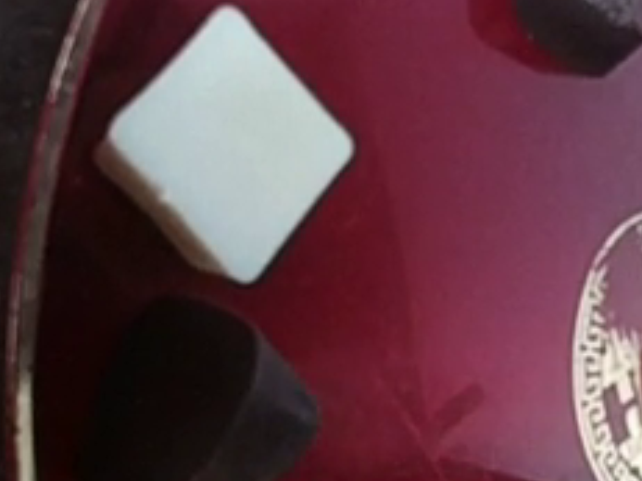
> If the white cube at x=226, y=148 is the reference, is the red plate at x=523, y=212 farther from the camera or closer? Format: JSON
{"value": "farther"}
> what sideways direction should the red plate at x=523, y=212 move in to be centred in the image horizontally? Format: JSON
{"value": "left"}
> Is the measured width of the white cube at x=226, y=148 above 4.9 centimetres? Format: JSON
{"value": false}
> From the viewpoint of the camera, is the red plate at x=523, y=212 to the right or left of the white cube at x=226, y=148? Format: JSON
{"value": "right"}
